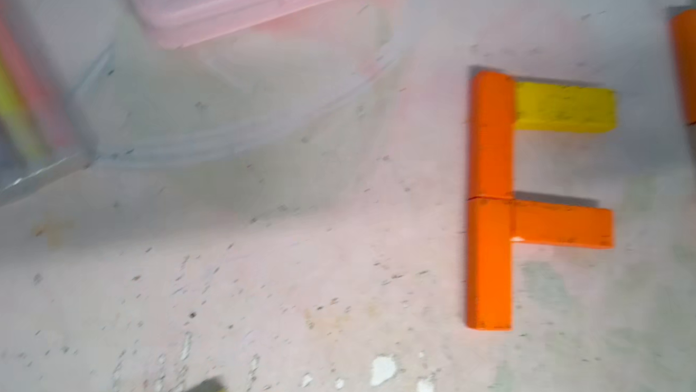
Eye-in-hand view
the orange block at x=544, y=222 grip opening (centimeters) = 2.9
